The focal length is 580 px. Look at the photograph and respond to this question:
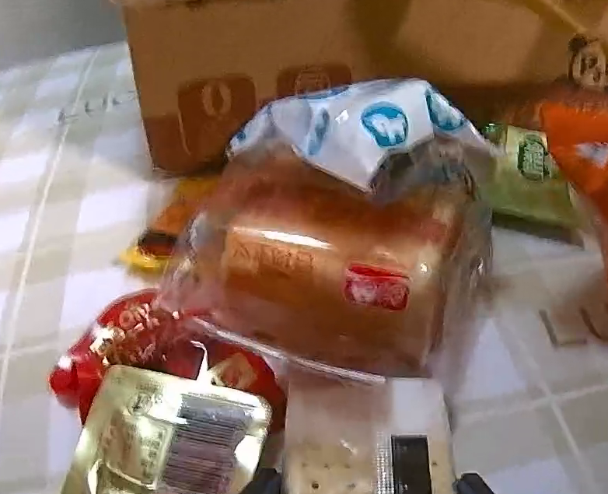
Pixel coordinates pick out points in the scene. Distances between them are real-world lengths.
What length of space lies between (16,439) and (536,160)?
250mm

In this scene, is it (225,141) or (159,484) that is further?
(225,141)

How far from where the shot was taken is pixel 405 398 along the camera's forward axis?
159mm

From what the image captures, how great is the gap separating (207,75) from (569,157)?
0.159 m

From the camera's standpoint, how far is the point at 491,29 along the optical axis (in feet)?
0.841

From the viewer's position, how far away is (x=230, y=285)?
0.639 ft

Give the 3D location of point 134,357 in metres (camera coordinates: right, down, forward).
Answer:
(-0.058, 0.036, 0.189)

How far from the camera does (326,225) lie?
186 mm

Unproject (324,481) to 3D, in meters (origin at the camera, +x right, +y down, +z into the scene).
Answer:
(0.005, 0.058, 0.137)

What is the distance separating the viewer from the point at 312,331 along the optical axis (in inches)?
7.16

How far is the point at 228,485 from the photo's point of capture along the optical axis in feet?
0.511

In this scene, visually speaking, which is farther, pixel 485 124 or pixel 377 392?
pixel 485 124

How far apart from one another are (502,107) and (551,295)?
0.118 metres

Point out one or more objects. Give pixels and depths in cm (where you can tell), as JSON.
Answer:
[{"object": "gold foil packet", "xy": [168, 443], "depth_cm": 16.6}, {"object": "clear bag", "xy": [330, 256]}, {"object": "red packet", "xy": [120, 342], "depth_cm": 19.5}, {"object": "yellow wrapper", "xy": [160, 241], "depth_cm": 23.7}, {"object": "small green packet", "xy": [532, 170], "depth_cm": 25.5}]

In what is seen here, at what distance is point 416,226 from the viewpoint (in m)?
0.185

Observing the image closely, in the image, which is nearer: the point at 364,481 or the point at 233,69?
the point at 364,481

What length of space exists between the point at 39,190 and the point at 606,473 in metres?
0.295

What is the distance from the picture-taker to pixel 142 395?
17.7cm
